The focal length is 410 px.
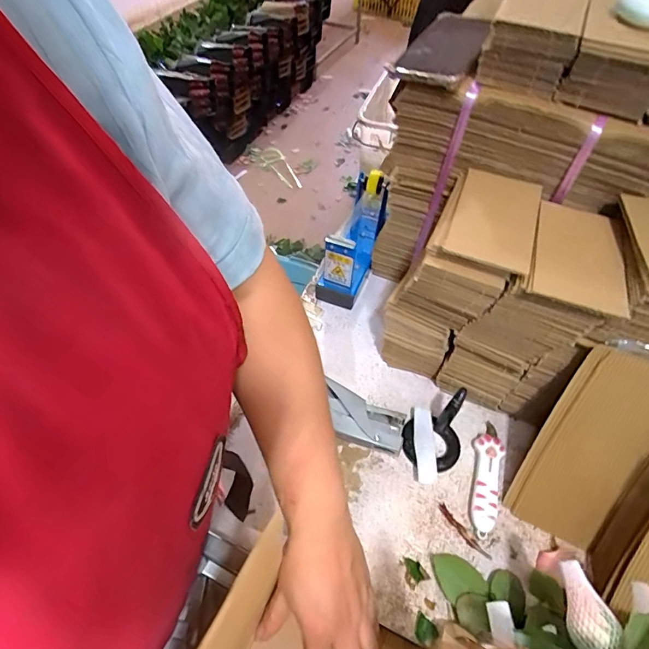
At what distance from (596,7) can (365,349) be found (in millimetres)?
428

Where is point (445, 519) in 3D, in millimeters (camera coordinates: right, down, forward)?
(132, 212, 445)

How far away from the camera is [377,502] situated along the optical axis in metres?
0.453

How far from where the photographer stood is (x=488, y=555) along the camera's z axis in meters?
0.426

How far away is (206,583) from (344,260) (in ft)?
1.311

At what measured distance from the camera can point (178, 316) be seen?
195 mm

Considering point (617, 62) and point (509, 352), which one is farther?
point (509, 352)

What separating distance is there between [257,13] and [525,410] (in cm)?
264.6

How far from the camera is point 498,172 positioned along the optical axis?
45.7 centimetres

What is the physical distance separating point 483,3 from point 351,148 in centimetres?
223.3

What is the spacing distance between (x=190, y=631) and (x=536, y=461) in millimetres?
384

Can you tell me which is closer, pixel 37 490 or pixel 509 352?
pixel 37 490

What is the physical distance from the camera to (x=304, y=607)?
0.317m

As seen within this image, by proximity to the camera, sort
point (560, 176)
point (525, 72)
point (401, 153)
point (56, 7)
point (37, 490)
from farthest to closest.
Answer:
point (401, 153) > point (560, 176) > point (525, 72) > point (56, 7) > point (37, 490)

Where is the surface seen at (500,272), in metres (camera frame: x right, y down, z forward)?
(0.167, -0.049, 0.388)

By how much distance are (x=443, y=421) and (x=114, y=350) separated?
0.421 metres

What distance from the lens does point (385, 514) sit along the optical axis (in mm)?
447

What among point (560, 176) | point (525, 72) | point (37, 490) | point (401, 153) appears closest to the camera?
point (37, 490)

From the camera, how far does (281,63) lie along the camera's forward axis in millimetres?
2385

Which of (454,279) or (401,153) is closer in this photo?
(454,279)

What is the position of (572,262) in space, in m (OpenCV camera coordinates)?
(0.223, -0.056, 0.368)

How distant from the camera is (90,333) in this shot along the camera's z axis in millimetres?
150

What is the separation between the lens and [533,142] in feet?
1.370
